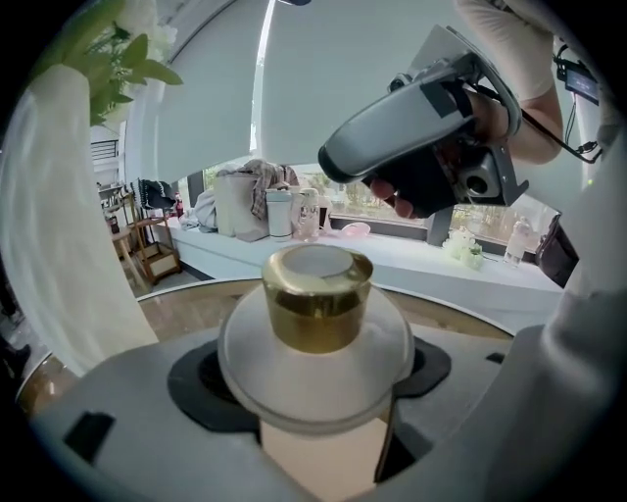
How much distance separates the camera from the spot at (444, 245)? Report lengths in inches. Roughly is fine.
19 in
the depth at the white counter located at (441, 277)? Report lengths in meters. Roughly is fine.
0.34 m
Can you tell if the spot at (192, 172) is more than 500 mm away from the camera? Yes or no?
yes
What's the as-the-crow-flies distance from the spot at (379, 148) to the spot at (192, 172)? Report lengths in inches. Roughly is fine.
54 in
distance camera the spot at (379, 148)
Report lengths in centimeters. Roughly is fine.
6 cm
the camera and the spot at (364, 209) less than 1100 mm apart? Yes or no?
yes
